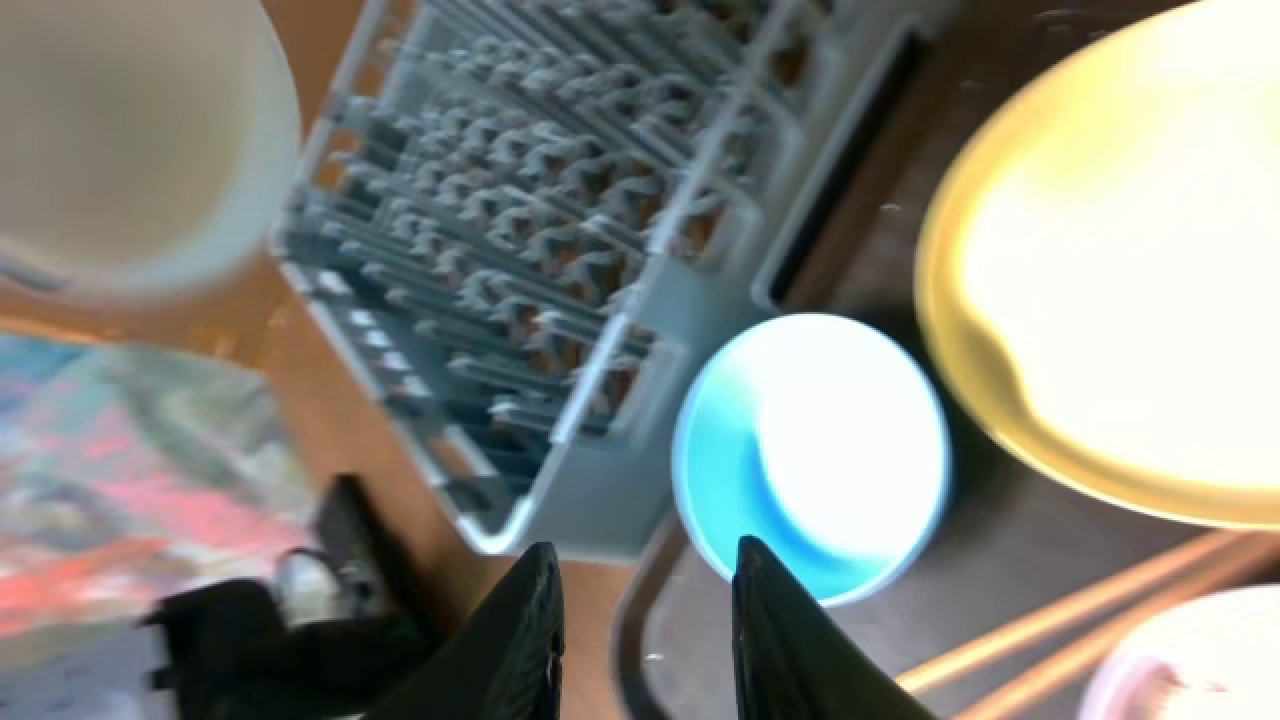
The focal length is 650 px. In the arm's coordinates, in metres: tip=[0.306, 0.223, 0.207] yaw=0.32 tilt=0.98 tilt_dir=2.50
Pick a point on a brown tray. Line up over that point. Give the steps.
Brown tray: pixel (1033, 541)
Spot straight below the gripper: (998, 582)
Offset right in the picture: about 0.015 m
Offset up in the picture: about 0.015 m
Picture right, in the arm's axes = (cos(yaw), sin(yaw)) = (cos(0.32), sin(0.32)) = (0.949, 0.315)
Picture up, in the arm's axes = (-sin(yaw), cos(yaw)) = (-0.315, 0.949)
Move = offset right * picture right + offset up * picture up = 0.015 * (0.949, 0.315) + 0.015 * (-0.315, 0.949) = (0.010, 0.019) m
Goal = tip + move = (0.306, 0.223) + (0.010, 0.019) = (0.316, 0.242) m
Distance to move = sqrt(0.010^2 + 0.019^2) = 0.021 m
Lined up already (within 0.02 m)? 0.021 >= 0.02, so no
